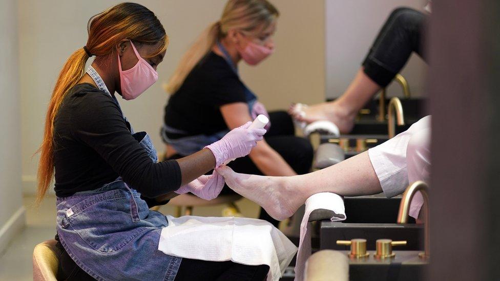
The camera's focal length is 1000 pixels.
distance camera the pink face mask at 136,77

About 2.71 meters from the camera.

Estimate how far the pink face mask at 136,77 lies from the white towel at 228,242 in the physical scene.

It comes to 0.52 meters.

